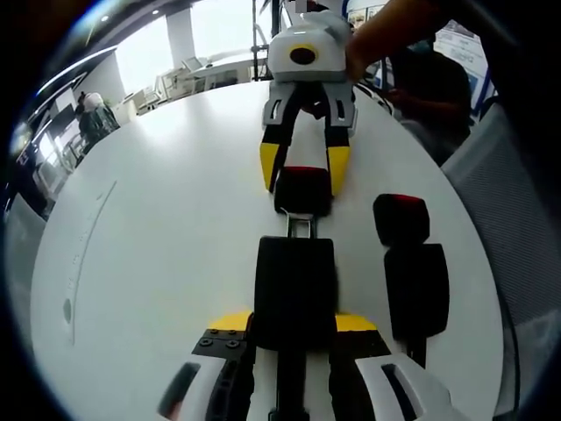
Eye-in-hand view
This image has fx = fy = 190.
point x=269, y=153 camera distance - 17.6 cm.
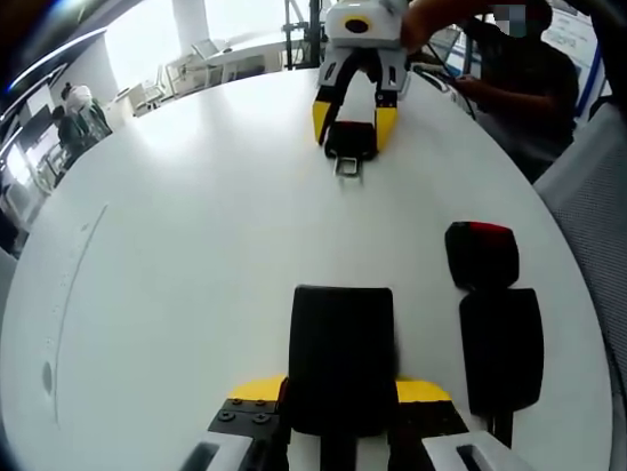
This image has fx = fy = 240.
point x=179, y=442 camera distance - 9.4 cm.
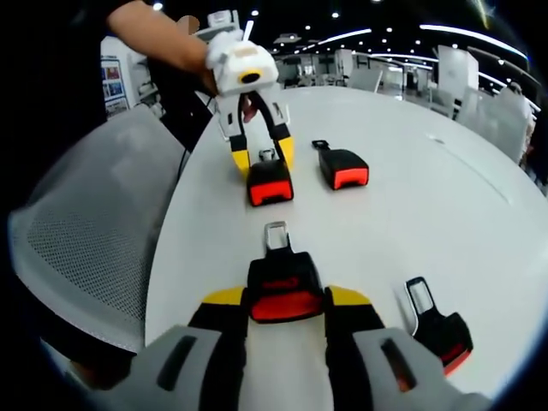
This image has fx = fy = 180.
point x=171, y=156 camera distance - 33.7 cm.
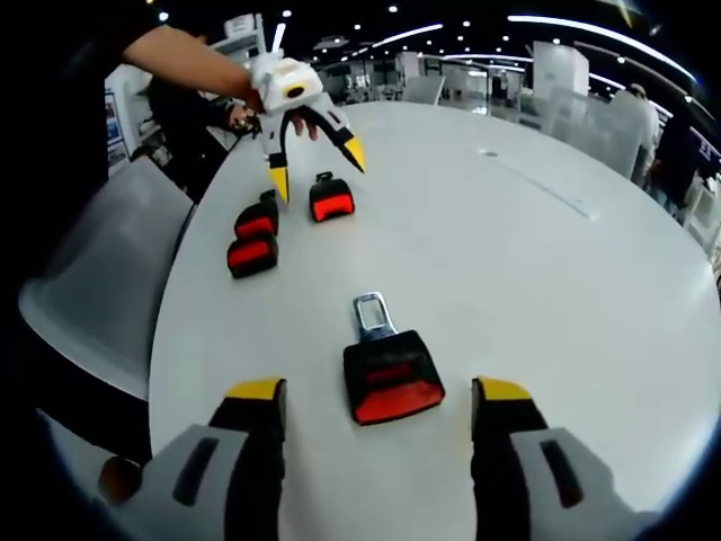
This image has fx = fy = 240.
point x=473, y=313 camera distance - 16.5 cm.
